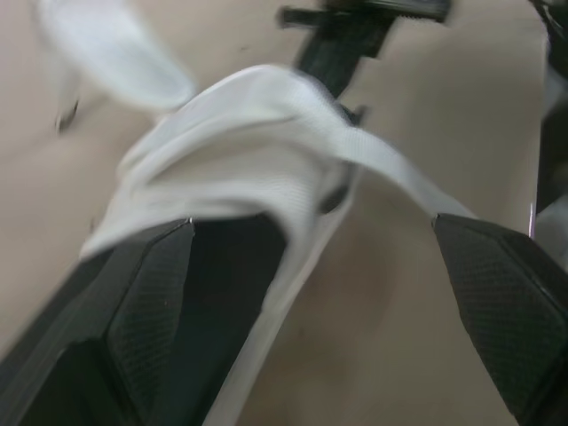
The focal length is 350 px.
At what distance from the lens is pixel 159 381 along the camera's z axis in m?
0.071

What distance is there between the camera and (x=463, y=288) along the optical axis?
0.288 feet

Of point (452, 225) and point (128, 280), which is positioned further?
point (452, 225)

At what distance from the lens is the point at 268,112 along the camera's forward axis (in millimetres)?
138

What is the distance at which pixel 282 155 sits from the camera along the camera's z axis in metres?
0.137

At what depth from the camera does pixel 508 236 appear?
2.98 inches

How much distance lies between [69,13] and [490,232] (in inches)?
9.10

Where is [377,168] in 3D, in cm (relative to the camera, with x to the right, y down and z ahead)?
(3.2, -1.6, 12.2)

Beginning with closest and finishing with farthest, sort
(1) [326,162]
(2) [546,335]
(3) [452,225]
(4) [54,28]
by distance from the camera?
(2) [546,335]
(3) [452,225]
(1) [326,162]
(4) [54,28]

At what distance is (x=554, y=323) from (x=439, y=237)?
43 mm

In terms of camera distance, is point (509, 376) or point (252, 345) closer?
point (509, 376)

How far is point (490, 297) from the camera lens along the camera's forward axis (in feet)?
0.249

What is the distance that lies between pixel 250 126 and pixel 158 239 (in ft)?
0.244

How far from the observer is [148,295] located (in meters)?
0.068

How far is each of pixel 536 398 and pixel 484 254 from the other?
0.094 feet

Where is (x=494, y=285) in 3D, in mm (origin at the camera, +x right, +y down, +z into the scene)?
(44, 15, 74)

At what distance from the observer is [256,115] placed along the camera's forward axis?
5.44 inches

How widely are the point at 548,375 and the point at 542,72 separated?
0.352 meters

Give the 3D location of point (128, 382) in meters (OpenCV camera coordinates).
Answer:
(-0.028, 0.029, 0.060)

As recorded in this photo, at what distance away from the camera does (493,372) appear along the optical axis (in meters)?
0.075

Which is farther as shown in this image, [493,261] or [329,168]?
[329,168]

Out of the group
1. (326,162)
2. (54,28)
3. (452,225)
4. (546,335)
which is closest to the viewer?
(546,335)
